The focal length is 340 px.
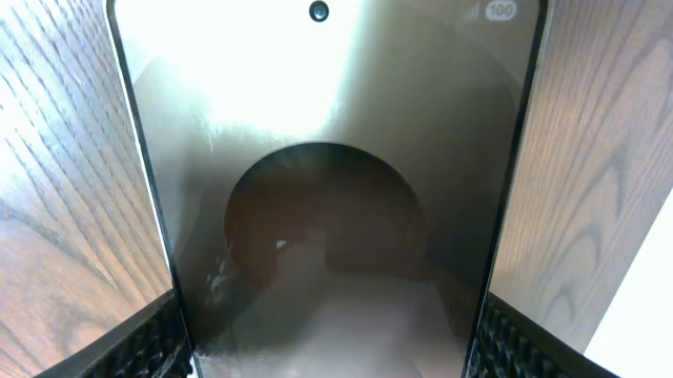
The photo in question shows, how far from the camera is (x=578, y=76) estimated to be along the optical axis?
246 millimetres

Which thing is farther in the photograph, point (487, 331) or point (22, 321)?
point (22, 321)

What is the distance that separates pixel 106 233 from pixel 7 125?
7.7 centimetres

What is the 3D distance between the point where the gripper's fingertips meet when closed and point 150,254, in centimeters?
18.6

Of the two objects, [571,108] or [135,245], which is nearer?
[135,245]

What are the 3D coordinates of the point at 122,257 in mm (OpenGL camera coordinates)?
(-144, -45, -226)

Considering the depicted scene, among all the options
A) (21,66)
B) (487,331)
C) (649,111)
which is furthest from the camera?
(649,111)

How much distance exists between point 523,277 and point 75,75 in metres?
0.428

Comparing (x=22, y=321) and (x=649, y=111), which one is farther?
(x=649, y=111)

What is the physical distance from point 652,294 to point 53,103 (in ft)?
2.074

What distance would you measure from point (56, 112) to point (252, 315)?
0.534 ft

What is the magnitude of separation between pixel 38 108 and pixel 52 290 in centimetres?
12.9

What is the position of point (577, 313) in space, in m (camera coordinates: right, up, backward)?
(0.340, -0.177, -0.482)

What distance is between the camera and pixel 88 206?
200mm

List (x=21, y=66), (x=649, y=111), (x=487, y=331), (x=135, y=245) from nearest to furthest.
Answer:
(x=487, y=331) < (x=21, y=66) < (x=135, y=245) < (x=649, y=111)

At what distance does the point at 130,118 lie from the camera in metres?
0.181

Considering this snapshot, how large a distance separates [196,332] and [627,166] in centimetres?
39.4

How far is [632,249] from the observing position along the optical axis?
1.377 feet

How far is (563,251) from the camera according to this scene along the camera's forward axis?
0.376 metres

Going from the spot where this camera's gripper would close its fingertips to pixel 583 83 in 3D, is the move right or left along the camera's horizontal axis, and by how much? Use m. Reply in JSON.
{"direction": "right", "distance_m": 0.182}

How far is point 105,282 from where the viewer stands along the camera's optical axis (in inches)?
9.17

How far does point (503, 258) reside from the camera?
1.149 feet

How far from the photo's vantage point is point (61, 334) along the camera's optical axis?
24.7 centimetres

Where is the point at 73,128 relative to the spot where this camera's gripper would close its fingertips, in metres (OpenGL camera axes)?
(-0.137, 0.065, -0.080)

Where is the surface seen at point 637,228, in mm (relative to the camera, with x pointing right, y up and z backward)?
(348, -45, -394)

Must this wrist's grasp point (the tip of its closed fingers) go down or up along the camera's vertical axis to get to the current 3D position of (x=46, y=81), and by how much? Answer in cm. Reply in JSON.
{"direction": "up", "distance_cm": 8.5}

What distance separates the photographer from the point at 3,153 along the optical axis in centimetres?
17.3
